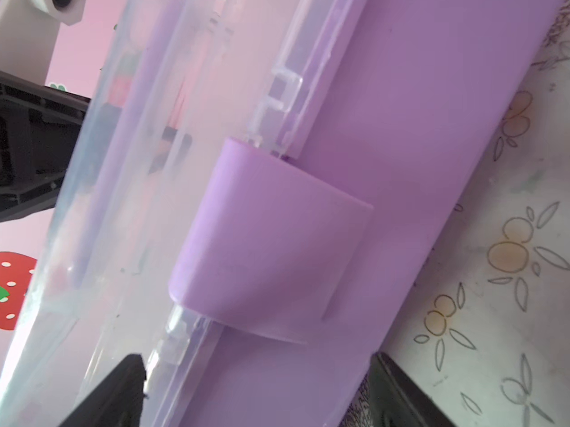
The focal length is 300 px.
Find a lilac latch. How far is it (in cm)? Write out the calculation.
Location: (269, 240)
Edge pixels: (231, 326), (303, 171)
Size in the image = √((303 − 231)² + (326 − 171)²) = 171 px
Real size ≈ 4.9 cm
Distance = focal length × real size / size in the image = 300 × 4.9 / 171 = 8.6 cm
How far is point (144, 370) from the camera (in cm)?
9.4
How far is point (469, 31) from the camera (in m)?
0.09
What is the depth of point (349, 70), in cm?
8.9
